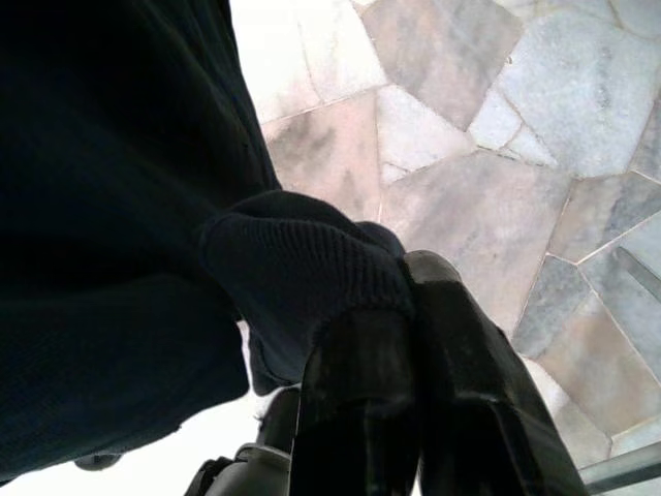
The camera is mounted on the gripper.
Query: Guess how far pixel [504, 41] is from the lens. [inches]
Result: Estimated at 31 in.
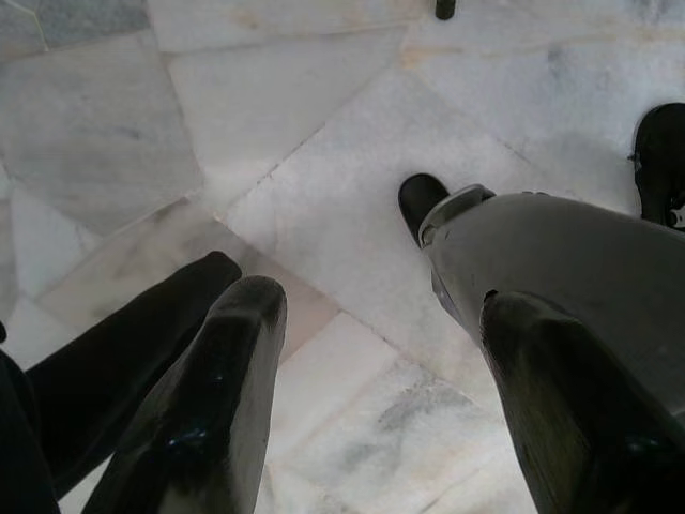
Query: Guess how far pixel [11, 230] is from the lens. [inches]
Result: Estimated at 28 in.
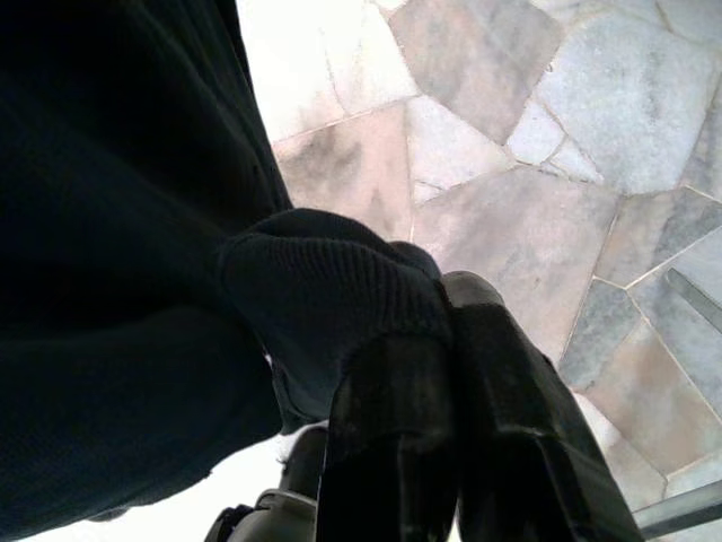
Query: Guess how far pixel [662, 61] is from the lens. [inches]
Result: Estimated at 32 in.
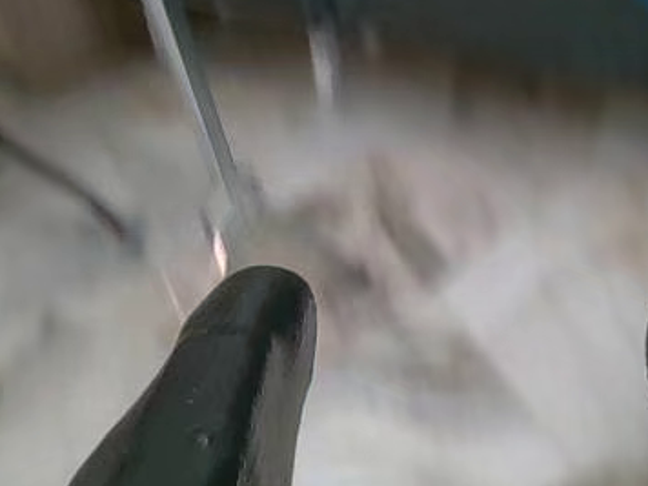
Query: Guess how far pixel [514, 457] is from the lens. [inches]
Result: Estimated at 36 in.
